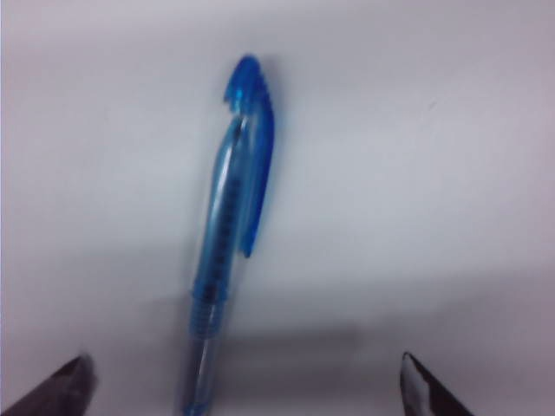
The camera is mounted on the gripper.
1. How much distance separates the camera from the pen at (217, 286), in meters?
0.121 meters
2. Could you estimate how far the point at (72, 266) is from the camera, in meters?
0.134 meters
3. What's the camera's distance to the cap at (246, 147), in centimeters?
11.0 centimeters
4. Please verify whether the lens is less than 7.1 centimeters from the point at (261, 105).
No
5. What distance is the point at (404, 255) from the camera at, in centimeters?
12.4 centimeters
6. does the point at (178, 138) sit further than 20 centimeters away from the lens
No
